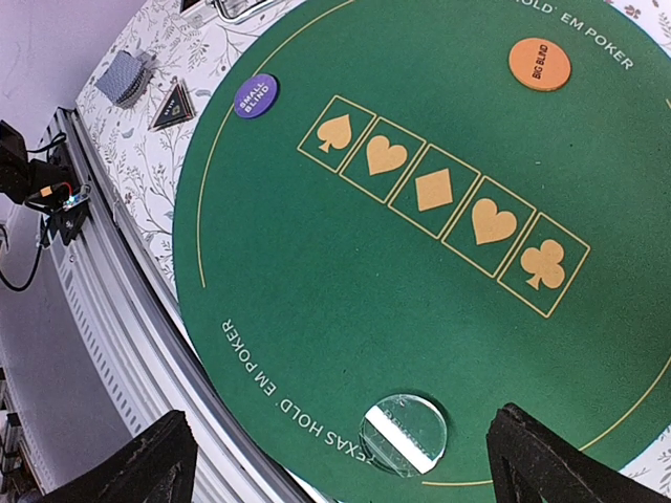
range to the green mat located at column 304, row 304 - 0.260 metres
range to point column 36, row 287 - 0.436 metres
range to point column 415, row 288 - 0.233 metres
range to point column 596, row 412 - 0.176 metres
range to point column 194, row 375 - 0.293 metres
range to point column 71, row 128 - 0.457 metres
